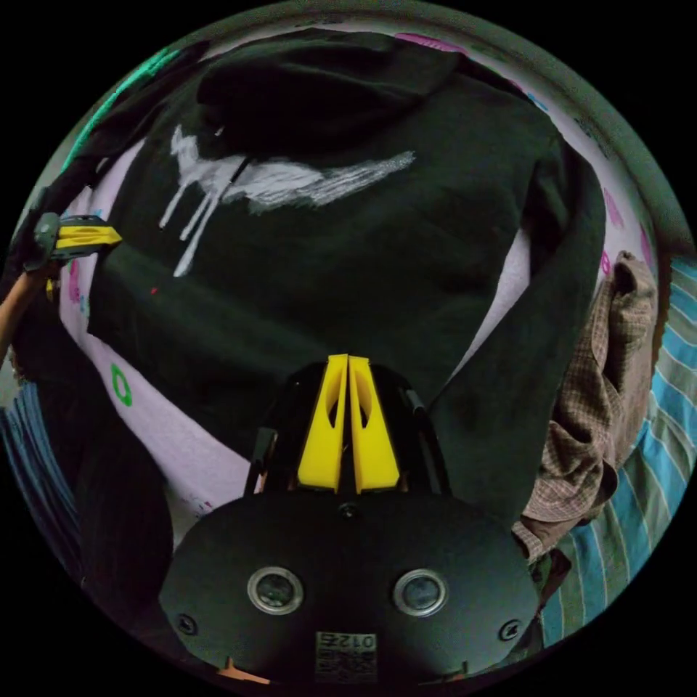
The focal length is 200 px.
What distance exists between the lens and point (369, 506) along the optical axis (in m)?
0.04

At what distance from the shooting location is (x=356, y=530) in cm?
3.9

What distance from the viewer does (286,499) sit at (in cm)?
4.6

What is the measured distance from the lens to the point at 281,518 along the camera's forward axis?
4.1 cm

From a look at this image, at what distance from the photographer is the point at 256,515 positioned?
0.134 ft

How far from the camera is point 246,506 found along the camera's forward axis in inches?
1.68

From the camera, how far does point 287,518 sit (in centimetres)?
4.1

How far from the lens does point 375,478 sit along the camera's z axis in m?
0.06

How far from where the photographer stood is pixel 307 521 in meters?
0.04
